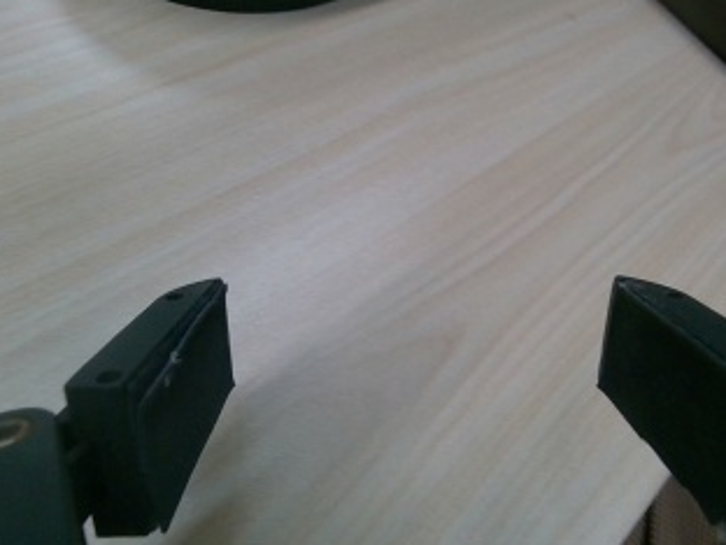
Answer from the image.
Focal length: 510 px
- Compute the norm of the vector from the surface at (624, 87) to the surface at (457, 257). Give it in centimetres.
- Best guess: 13.2cm.
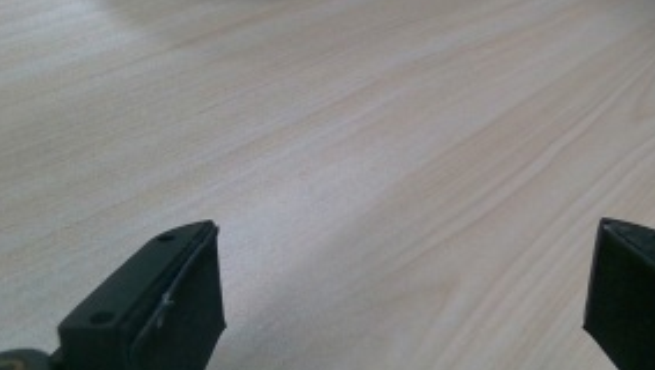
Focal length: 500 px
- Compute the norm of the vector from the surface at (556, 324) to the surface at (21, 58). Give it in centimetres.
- Best guess: 18.9cm.
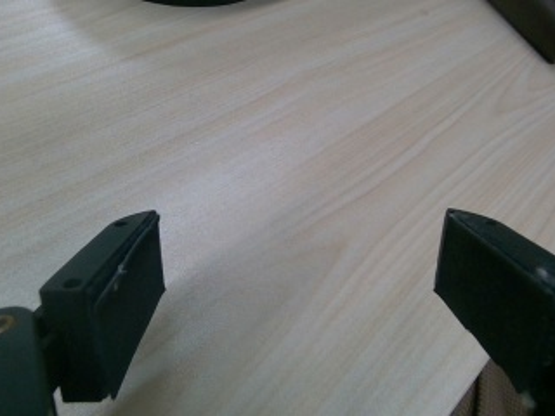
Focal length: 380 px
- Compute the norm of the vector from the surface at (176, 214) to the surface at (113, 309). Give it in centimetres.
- Best guess: 7.3cm.
